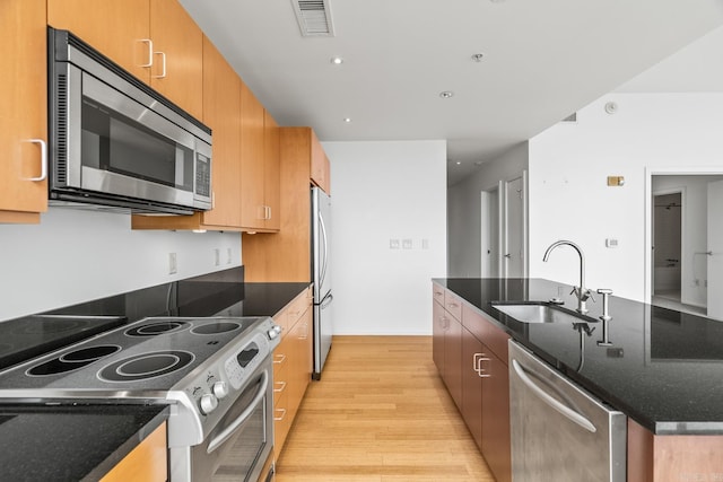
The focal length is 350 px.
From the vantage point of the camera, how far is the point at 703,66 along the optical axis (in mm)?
3477

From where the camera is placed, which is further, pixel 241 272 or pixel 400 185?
pixel 400 185

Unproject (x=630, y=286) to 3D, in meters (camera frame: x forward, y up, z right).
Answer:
(4.30, -0.56, 3.34)

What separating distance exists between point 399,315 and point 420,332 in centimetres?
34

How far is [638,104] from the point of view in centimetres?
427

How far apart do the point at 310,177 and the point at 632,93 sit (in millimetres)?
4151

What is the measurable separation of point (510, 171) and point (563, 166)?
0.77m

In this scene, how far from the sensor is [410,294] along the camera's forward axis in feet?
14.2

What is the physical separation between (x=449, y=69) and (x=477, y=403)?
87.6 inches

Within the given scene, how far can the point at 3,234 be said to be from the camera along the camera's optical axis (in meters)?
1.10

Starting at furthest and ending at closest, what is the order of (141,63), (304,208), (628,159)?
(628,159), (304,208), (141,63)

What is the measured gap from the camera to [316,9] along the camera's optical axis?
1.85 meters

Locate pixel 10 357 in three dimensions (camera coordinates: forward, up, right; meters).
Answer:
(1.04, -0.35, -1.05)

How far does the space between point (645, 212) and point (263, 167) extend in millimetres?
4537

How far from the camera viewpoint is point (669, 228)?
7.55m

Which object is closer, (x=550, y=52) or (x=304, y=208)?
(x=550, y=52)

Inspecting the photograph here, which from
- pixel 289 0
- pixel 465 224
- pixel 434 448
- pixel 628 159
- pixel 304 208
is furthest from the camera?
pixel 465 224

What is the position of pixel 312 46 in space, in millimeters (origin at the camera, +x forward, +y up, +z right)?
(2197, 1232, -312)

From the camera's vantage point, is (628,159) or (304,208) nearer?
(304,208)

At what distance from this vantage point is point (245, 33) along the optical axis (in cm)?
207

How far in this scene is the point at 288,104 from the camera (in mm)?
3160

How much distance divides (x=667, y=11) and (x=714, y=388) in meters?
2.10

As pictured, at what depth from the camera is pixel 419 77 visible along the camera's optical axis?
8.63 ft
